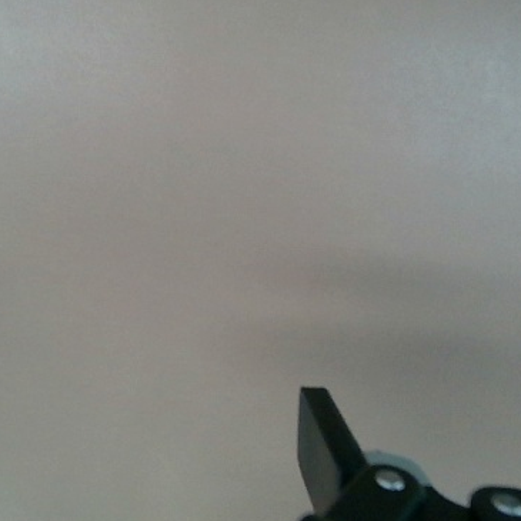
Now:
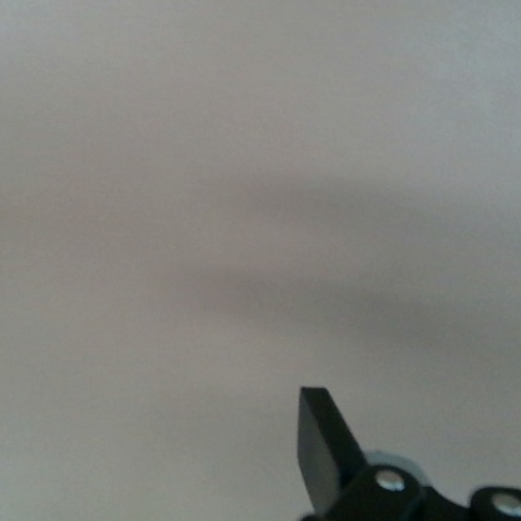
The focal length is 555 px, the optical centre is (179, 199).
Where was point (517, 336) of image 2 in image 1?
[448, 314]
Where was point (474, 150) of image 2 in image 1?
[388, 155]
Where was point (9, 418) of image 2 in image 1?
[11, 416]
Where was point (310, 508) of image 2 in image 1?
on the gripper
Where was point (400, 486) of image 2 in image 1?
on the gripper
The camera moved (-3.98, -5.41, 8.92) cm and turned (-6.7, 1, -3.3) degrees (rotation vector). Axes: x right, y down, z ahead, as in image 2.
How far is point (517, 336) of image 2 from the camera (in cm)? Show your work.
Same point in image 1: (448, 314)
Lens distortion: small
Without the rotation = (448, 314) rotated by (6.7, -1, 3.3) degrees = (426, 262)
Parallax in x = 426 − 517 = -91 px
Pixels from centre = 426 − 179 = 247 px
Depth = (focal length × move right − pixels from centre × move ahead) ÷ parallax = (555 × (-3.98) − 247 × 8.92) ÷ (-91) = (-2208.9 − 2203.24) ÷ (-91) = -4412.14 ÷ (-91) = 48.5 cm
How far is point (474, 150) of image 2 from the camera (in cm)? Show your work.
Same point in image 1: (388, 155)
Lens distortion: small
Without the rotation = (388, 155) rotated by (6.7, -1, 3.3) degrees = (384, 101)
Parallax in x = 384 − 474 = -90 px
Pixels from centre = 384 − 179 = 205 px
Depth = (focal length × move right − pixels from centre × move ahead) ÷ parallax = (555 × (-3.98) − 205 × 8.92) ÷ (-90) = (-2208.9 − 1828.6) ÷ (-90) = -4037.5 ÷ (-90) = 44.9 cm
